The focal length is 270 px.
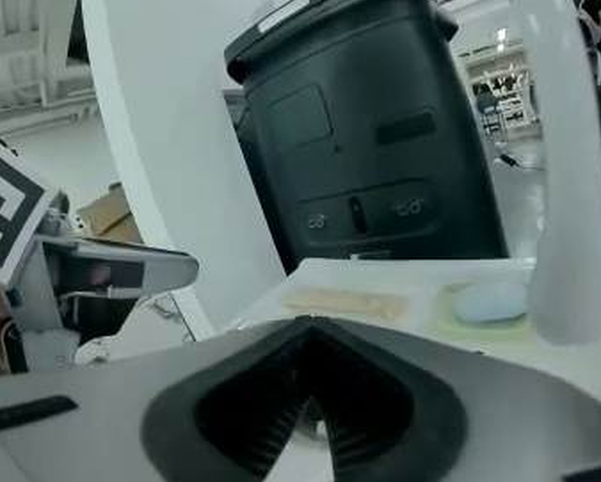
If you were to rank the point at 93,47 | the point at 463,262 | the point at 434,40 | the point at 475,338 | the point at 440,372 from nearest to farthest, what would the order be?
1. the point at 440,372
2. the point at 475,338
3. the point at 463,262
4. the point at 434,40
5. the point at 93,47

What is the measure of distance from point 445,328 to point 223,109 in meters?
0.631

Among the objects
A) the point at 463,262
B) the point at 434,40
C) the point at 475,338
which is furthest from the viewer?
the point at 434,40

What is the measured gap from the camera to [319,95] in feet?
1.730

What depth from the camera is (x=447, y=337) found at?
295mm

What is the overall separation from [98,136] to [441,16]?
172.13 inches

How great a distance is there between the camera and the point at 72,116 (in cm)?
289.0

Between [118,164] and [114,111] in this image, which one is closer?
[114,111]

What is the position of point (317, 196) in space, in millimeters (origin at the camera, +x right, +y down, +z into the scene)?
(41, -107, 644)

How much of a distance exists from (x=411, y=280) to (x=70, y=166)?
433.1 centimetres

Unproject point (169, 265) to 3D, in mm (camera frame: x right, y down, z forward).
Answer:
(-100, 21, 199)

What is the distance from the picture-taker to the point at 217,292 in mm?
594

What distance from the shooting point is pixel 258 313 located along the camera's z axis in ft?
1.572

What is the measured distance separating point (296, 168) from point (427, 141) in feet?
1.033

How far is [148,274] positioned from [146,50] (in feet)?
1.777

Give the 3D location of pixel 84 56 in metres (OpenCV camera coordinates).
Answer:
(-2.421, -1.894, 2.050)

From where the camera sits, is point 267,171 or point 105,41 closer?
point 105,41

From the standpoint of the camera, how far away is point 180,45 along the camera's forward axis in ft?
1.618

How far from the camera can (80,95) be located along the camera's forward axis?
2628 millimetres

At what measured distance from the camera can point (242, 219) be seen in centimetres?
63.9

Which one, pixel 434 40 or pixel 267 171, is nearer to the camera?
pixel 434 40

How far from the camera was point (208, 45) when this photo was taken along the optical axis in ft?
1.797

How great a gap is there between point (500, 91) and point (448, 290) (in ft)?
17.332
